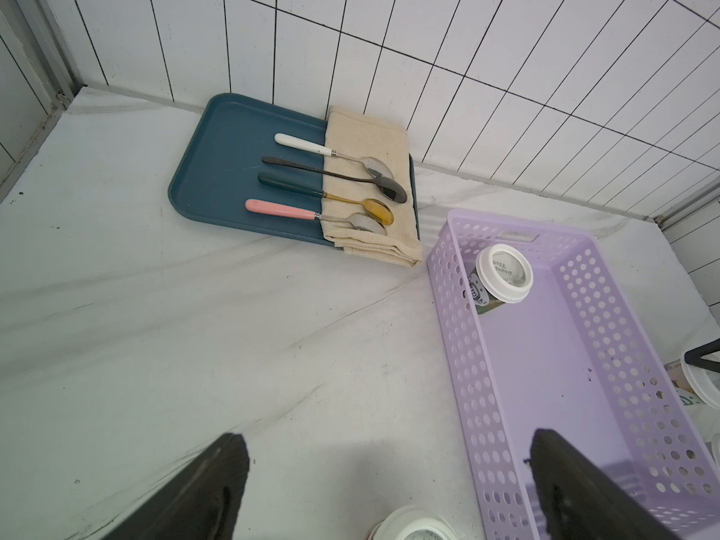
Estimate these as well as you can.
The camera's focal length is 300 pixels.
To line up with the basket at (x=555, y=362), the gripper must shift right.
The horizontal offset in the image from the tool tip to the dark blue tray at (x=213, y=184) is 203mm to the left.
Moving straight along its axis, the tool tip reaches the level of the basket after 257mm.
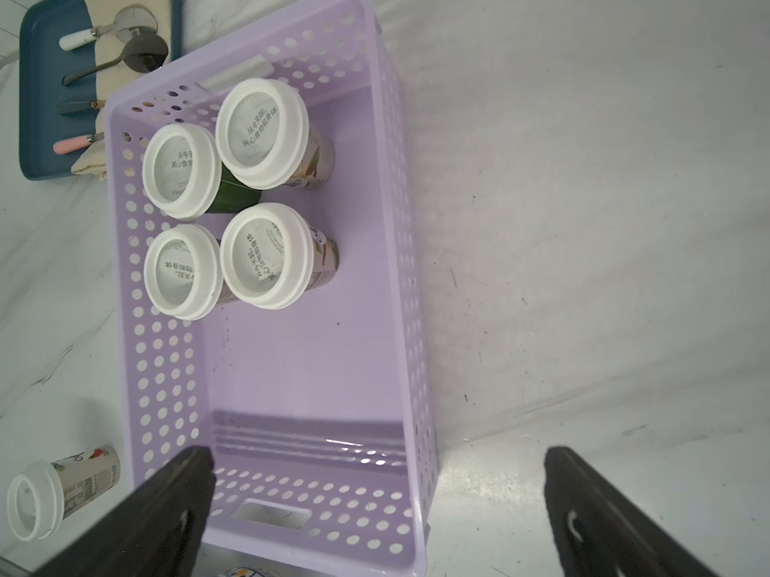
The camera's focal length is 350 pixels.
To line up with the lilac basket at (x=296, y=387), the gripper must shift left.
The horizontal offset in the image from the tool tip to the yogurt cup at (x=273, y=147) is 71mm to the left.
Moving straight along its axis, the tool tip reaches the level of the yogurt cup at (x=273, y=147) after 175mm.
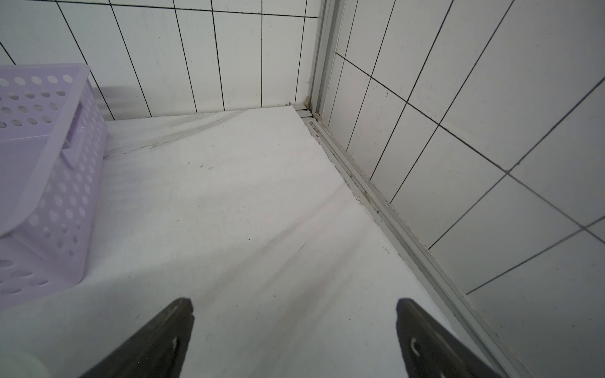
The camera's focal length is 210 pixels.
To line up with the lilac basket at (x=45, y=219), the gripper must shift left.
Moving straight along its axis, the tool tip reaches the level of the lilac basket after 64mm.
